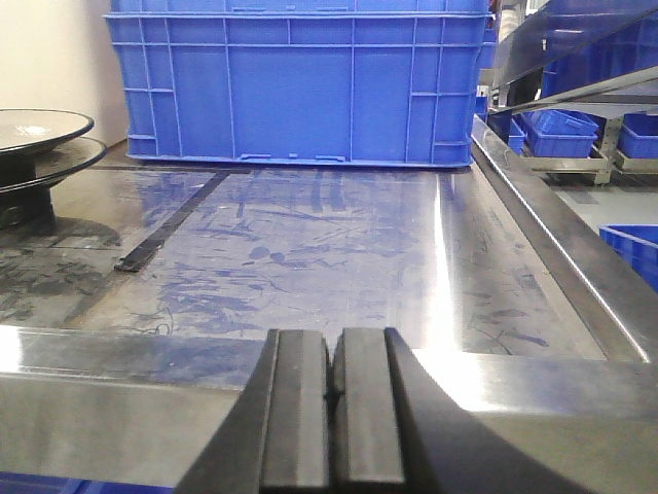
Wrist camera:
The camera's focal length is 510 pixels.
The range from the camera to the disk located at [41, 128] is 19.8 inches.
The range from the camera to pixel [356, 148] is 23.2 inches.
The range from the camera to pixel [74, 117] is 19.7 inches.
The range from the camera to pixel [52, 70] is 23.7 inches.
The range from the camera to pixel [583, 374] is 8.0 inches.
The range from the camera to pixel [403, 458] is 2.9 inches.
